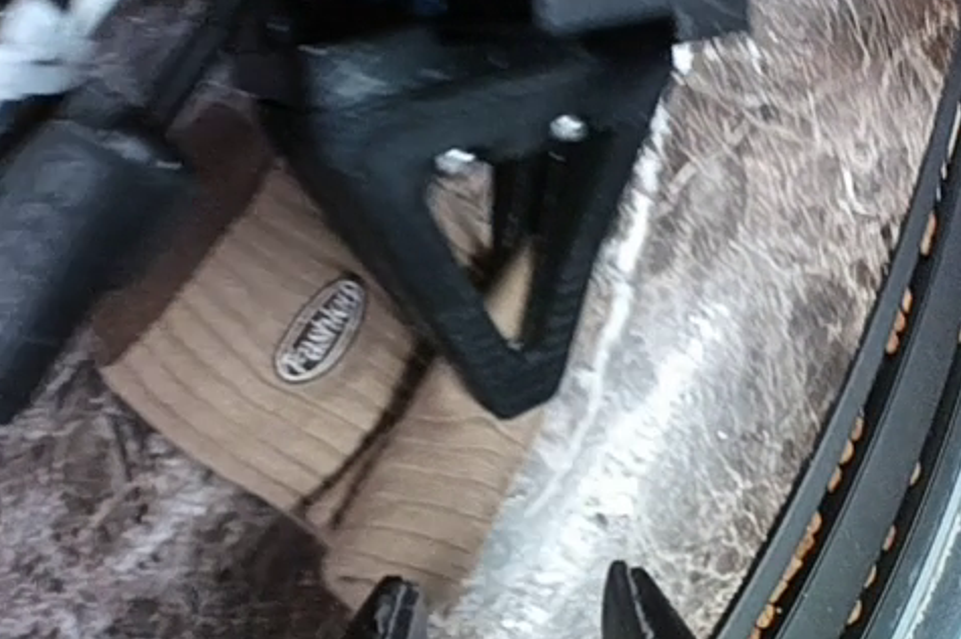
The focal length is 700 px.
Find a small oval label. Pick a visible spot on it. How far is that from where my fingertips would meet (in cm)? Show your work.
Where the fingertips would meet: pixel (515, 600), depth ≈ 9.2 cm
Small oval label: pixel (320, 336), depth ≈ 15.2 cm
Forward = object depth - fingertip depth = 15.2 - 9.2 = 6.0 cm
Right of the fingertips ≈ -4.2 cm
Down from the fingertips ≈ -3.1 cm
Distance = √(forward² + right² + down²) = √(6.0² + (-4.2)² + (-3.1)²) = 8.0 cm
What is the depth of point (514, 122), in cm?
11.1
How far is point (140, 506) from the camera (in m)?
0.135
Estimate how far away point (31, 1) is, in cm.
7.0
